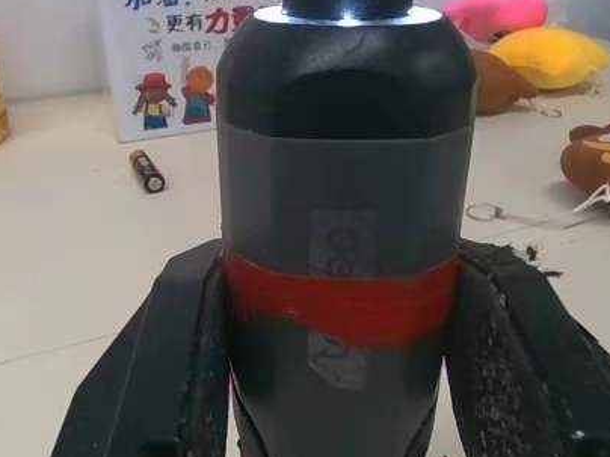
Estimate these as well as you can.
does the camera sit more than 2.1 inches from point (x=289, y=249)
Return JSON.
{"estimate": true}
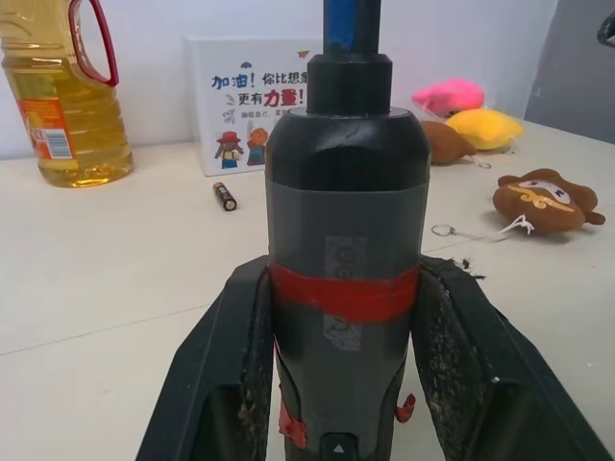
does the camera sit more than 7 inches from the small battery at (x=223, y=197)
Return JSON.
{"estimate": true}
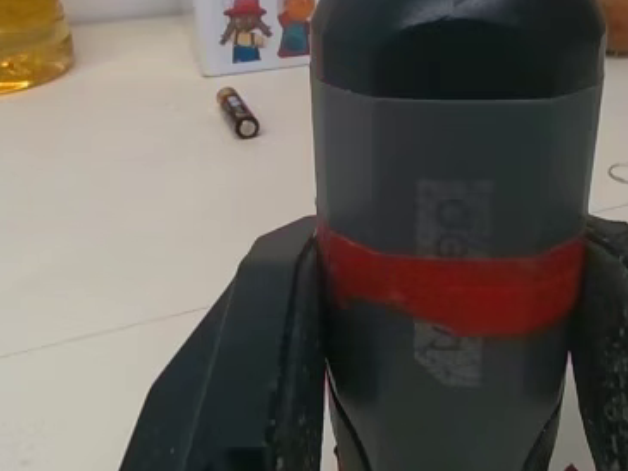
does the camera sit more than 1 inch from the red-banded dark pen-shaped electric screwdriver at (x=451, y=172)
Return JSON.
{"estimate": true}
